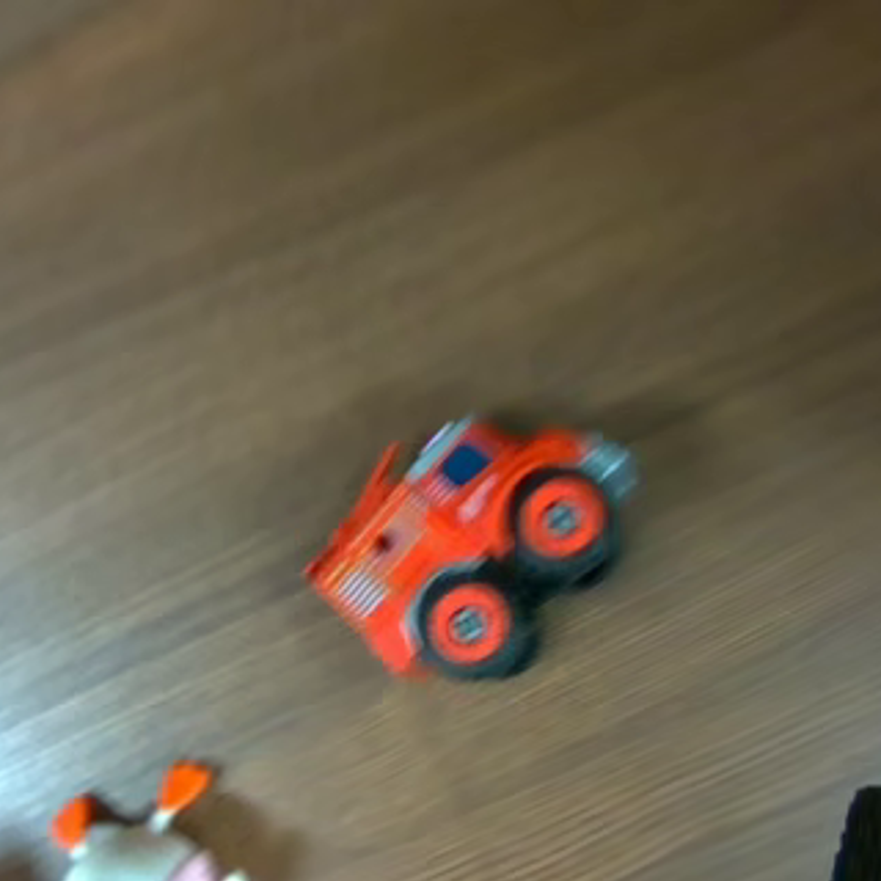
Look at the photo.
If the gripper wants to line up with the wheel seen at (472, 618), which way should it move laterally?
[A] right [B] left
A
Would the gripper fingertips overshoot the red toy fire truck seen at (472, 535) given a forward move of 30 centimetres?
[A] No [B] Yes
B
State whether the red toy fire truck seen at (472, 535) appears to the right or left of the fingertips in the image.
[A] right [B] left
A
